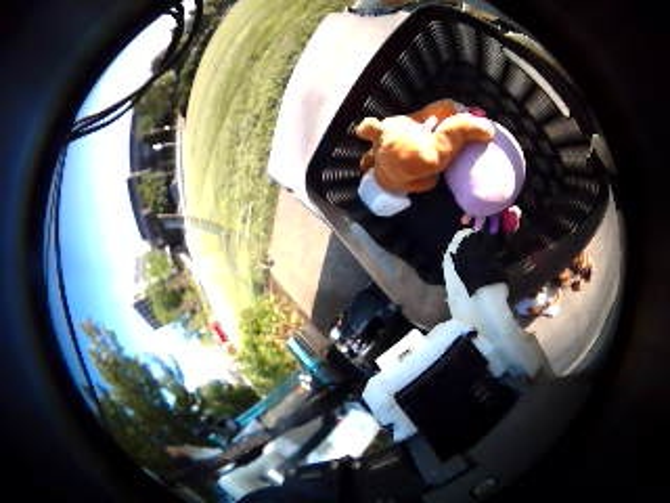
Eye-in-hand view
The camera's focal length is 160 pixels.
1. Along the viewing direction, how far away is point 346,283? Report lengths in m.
1.217
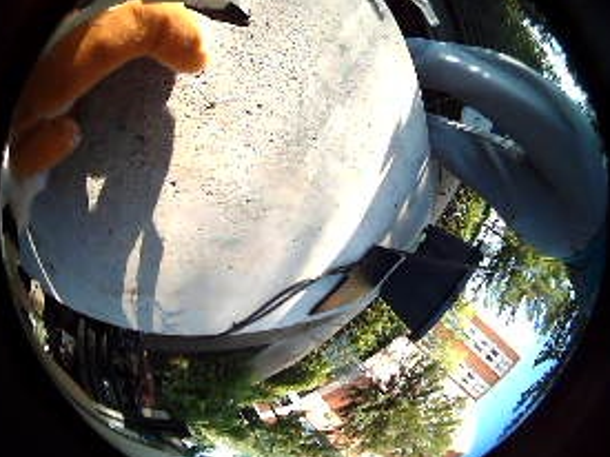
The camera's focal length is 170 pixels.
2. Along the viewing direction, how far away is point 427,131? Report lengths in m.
0.261
